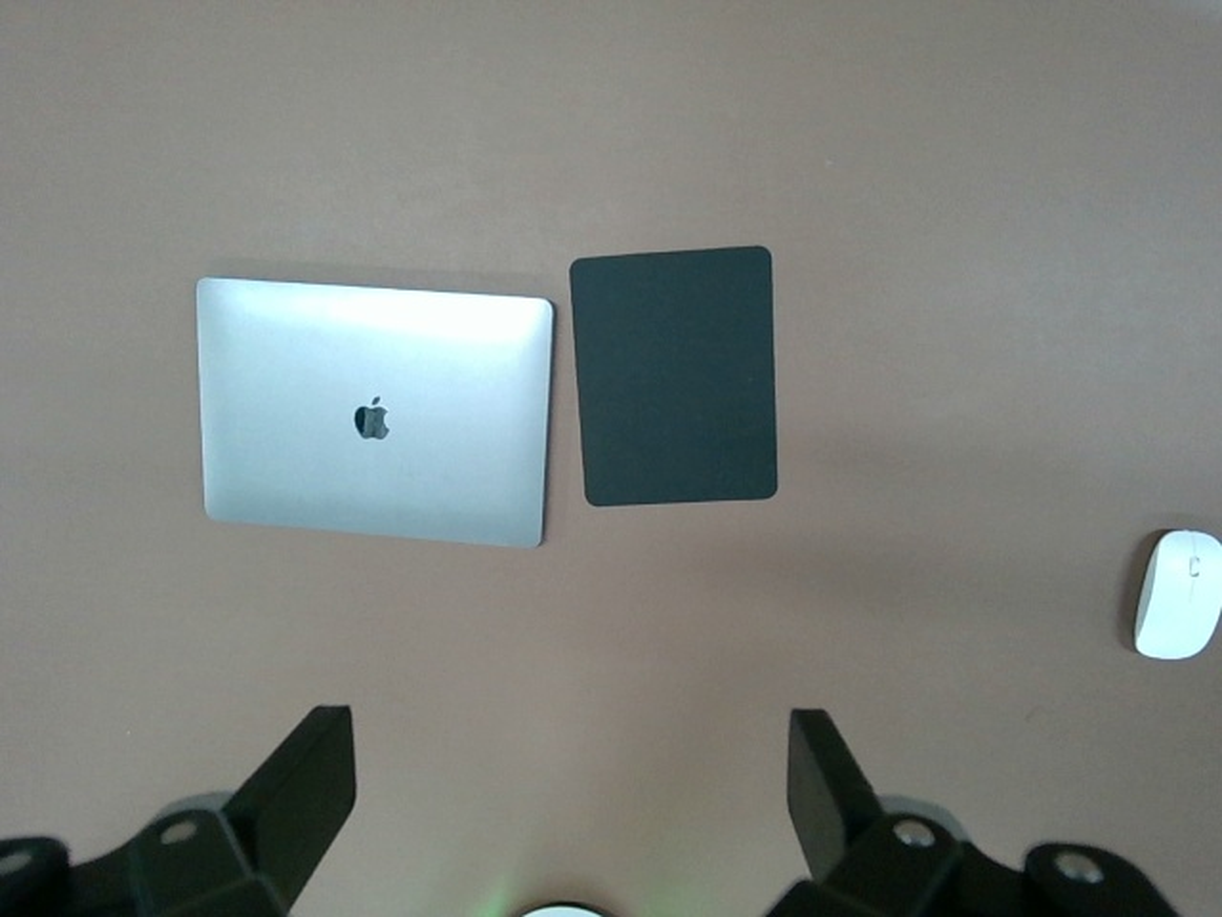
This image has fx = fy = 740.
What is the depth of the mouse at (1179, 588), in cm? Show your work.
Actual span: about 11.4 cm
Endpoints: (1174, 660), (1184, 529)
Span in pixels = sqrt((1184 - 1174)^2 + (660 - 529)^2) = 131 px
Distance = focal length * actual span / span in pixels = 740 * 11.4 / 131 = 64.4 cm
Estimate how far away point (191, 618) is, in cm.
67.8
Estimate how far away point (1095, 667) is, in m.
0.64
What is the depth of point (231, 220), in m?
0.61
